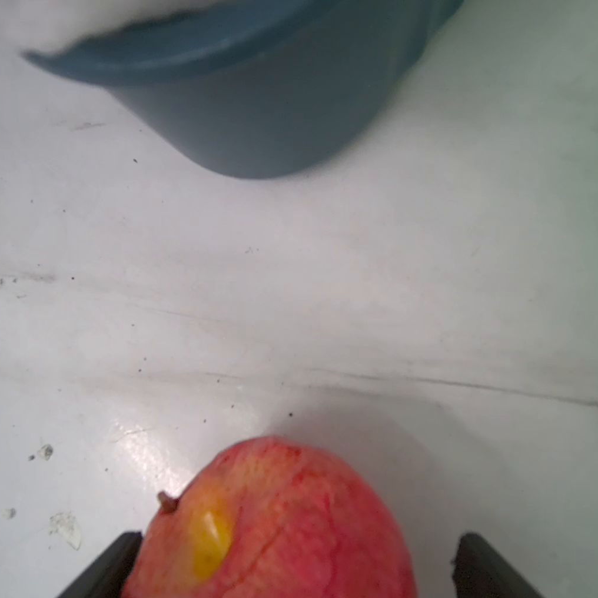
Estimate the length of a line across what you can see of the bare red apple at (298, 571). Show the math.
True size ≈ 5.2 cm
Edge pixels: (132, 571), (412, 571)
Apparent size = 412 - 132 = 280 px
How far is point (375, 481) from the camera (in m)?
0.110
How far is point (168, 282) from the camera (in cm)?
12.8
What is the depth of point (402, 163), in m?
0.116
